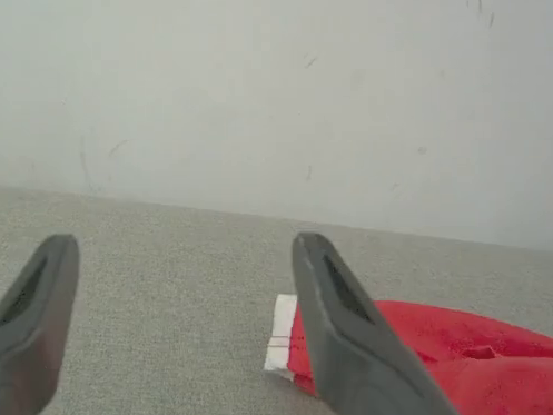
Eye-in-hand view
* **3D distance between the spot at (147, 343) and the spot at (45, 45):** 15 inches.
* **nearest pick (the spot at (298, 119), the spot at (96, 221)):** The spot at (96, 221).
* **the spot at (45, 45) z distance from camera:** 21 inches.
* **the spot at (543, 72) depth from viewpoint:** 25 inches.
* **est. distance the spot at (96, 221) to the spot at (543, 72):** 20 inches.
* **the spot at (147, 343) distance from viewpoint:** 12 inches.
* **the spot at (73, 114) depth (from camera):** 23 inches.
